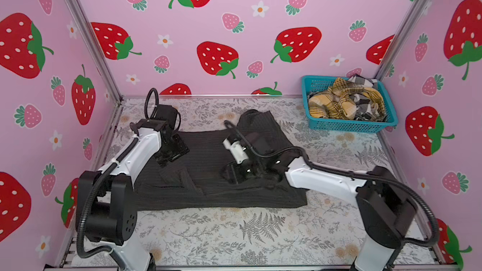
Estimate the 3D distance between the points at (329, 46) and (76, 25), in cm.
97.0
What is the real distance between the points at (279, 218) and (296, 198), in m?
0.091
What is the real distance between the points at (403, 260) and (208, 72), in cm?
97.2
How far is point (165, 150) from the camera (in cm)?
76.2
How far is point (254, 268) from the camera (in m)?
0.788
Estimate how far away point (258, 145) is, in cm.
68.9
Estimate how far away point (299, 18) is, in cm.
97.8
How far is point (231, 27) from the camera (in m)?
1.006
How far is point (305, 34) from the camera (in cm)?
101.7
